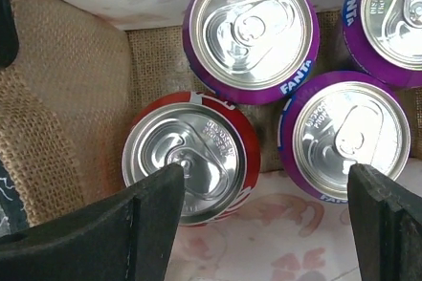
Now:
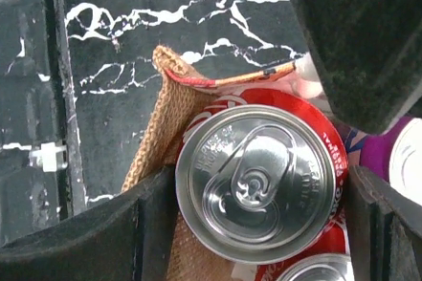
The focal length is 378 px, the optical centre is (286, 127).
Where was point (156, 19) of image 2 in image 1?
out of view
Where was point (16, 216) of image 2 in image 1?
out of view
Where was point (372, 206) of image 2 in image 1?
on the gripper
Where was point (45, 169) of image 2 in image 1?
out of view
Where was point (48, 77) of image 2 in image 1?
out of view
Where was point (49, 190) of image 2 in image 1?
out of view
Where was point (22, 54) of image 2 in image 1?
out of view
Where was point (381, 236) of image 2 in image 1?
on the gripper
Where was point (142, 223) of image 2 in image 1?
on the gripper
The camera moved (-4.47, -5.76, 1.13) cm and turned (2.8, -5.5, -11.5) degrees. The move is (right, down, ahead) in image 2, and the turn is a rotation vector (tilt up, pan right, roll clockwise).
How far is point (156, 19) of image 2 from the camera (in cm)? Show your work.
Match in image 1: out of view, so can't triangulate
Depth ≈ 27.3 cm
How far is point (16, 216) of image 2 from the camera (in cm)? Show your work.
Match in image 1: out of view, so can't triangulate
Depth ≈ 27.9 cm
